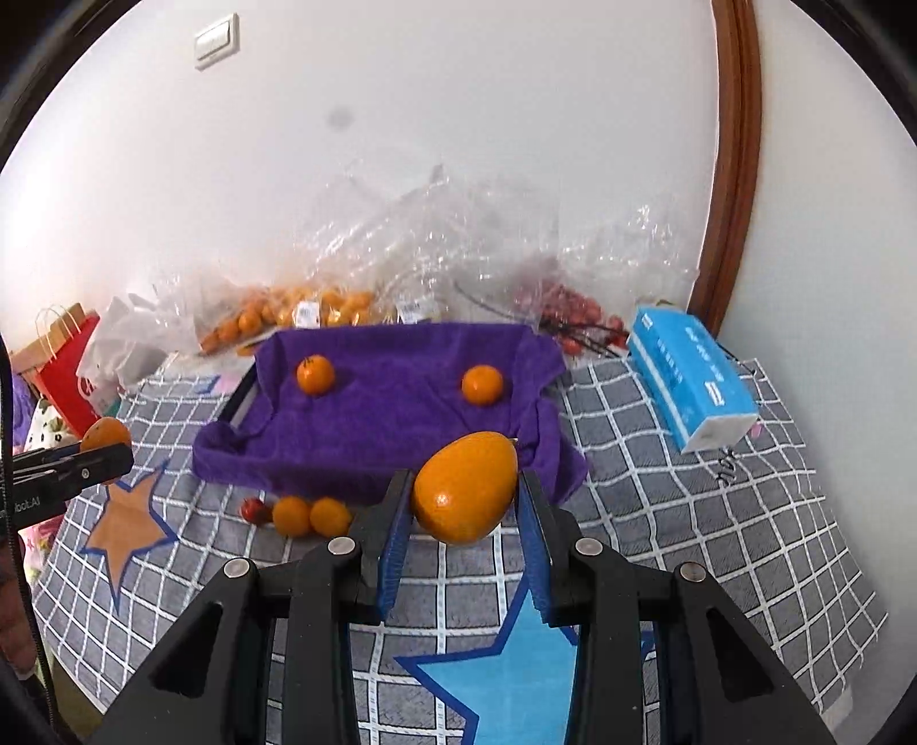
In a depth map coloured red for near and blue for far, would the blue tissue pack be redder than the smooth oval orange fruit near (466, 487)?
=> no
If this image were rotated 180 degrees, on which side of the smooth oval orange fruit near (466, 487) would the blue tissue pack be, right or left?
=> left
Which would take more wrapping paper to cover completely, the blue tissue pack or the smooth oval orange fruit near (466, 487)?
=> the blue tissue pack
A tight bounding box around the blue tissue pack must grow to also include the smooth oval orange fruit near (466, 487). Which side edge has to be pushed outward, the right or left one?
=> left
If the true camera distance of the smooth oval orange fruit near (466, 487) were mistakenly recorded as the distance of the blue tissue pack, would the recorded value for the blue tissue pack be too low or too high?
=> too low
